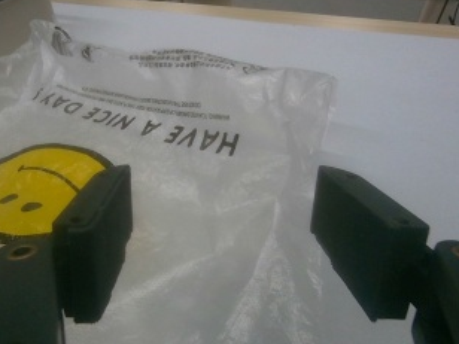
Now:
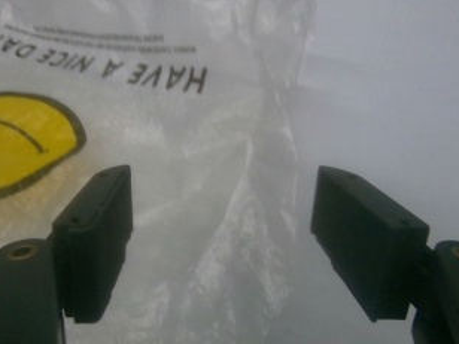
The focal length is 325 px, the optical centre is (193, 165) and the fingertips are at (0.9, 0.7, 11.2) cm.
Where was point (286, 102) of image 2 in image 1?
[310, 166]
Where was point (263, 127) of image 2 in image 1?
[289, 190]
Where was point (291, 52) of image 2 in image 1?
[315, 123]
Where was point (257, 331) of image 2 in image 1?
out of view
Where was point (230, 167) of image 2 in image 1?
[259, 225]
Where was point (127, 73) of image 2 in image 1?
[164, 133]
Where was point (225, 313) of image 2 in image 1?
out of view
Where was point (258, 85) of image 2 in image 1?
[286, 153]
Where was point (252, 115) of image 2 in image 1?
[280, 179]
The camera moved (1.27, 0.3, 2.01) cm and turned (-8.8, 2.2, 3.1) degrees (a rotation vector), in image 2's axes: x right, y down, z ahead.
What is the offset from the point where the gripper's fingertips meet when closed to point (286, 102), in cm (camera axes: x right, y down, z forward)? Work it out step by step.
Match in image 1: (310, 166)
Lens distortion: small
Corrected for the turn = (310, 166) rotated by (8.8, -2.2, -3.1) degrees = (296, 110)
Disparity in x = 296 - 286 = 10 px
Pixels from centre = 296 - 193 = 103 px
Depth = (focal length · move right - pixels from centre · move ahead) / disparity = (325 · 1.27 - 103 · 2.01) / 10 = (412.75 - 207.03) / 10 = 205.72 / 10 = 20.6 cm
Right of the camera = (x - centre x) · depth / focal length = (286 - 193) · 20.6 / 325 = 5.9 cm
Down from the camera = (y - centre y) · depth / focal length = (102 - 165) · 20.6 / 325 = -4.0 cm
From the fingertips = (right, down, depth) - fingertips = (5.9, -4.0, 20.6) - (0.9, 0.7, 11.2) = (5.0, -4.7, 9.4) cm
If I closed now, would that point be between the fingertips? no
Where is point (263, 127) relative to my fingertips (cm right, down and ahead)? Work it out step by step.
Match in image 1: (289, 190)
Lens distortion: small
Corrected for the turn = (289, 190) rotated by (8.8, -2.2, -3.1) degrees = (276, 135)
Disparity in x = 276 - 263 = 13 px
Pixels from centre = 276 - 193 = 83 px
Depth = (focal length · move right - pixels from centre · move ahead) / disparity = (325 · 1.27 - 83 · 2.01) / 13 = (412.75 - 166.83) / 13 = 245.92 / 13 = 18.9 cm
Right of the camera = (x - centre x) · depth / focal length = (263 - 193) · 18.9 / 325 = 4.1 cm
Down from the camera = (y - centre y) · depth / focal length = (127 - 165) · 18.9 / 325 = -2.2 cm
From the fingertips = (right, down, depth) - fingertips = (4.1, -2.2, 18.9) - (0.9, 0.7, 11.2) = (3.2, -2.9, 7.7) cm
If I closed now, would that point be between the fingertips? no
